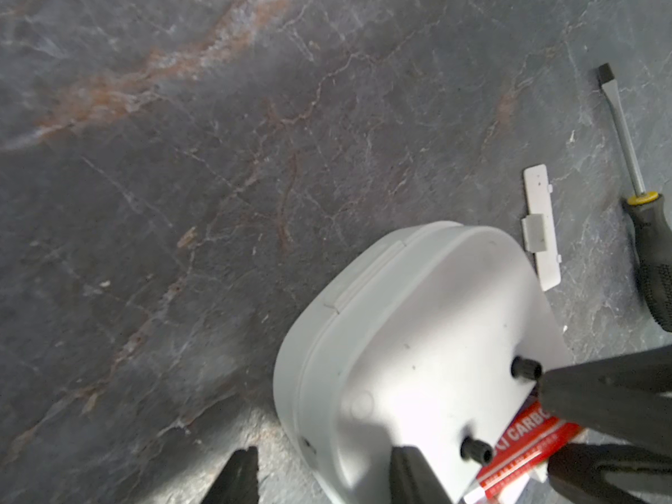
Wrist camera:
- left or right from the fingertips to the screwdriver: right
- forward reach from the fingertips to the screwdriver (centimeters): 12.9
